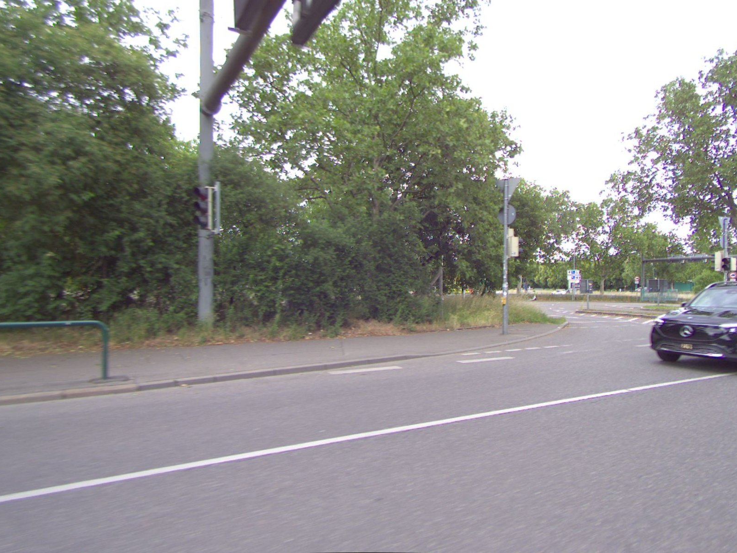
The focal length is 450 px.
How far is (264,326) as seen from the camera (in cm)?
1151

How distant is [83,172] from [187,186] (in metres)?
2.48

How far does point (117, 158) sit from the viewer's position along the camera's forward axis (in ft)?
30.5

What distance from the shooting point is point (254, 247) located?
37.0ft

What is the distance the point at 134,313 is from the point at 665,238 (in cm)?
6831

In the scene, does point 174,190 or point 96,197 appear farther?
point 174,190

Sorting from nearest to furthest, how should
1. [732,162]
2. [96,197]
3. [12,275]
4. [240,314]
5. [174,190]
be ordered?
[12,275]
[96,197]
[174,190]
[240,314]
[732,162]

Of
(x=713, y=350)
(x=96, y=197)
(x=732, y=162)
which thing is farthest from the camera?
(x=732, y=162)

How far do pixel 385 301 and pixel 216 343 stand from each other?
5.52 meters

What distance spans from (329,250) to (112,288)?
5.01 m

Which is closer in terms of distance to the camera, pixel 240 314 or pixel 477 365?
pixel 477 365

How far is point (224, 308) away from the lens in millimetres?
11206

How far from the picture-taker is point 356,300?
13.4 meters

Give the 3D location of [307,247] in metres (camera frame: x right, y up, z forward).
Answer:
(-1.80, 0.81, 13.34)

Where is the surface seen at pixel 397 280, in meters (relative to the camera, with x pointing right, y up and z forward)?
(0.90, -0.14, 14.05)

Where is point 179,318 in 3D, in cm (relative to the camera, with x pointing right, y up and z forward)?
(-440, -94, 1056)

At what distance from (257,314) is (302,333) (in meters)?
1.21

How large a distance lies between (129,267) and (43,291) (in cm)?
168

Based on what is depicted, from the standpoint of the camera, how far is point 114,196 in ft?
32.9

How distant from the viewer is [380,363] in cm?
872

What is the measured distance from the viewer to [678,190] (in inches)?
1111

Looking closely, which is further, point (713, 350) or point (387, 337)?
point (387, 337)

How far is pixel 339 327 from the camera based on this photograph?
12.3 m
